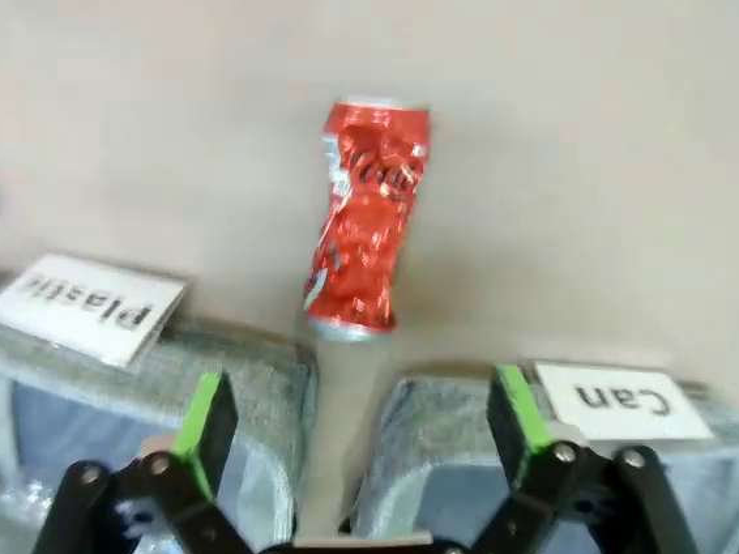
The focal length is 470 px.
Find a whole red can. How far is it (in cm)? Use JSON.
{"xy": [374, 136], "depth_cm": 22.6}
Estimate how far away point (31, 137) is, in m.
0.28
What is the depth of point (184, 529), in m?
0.07
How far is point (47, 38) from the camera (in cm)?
26.5
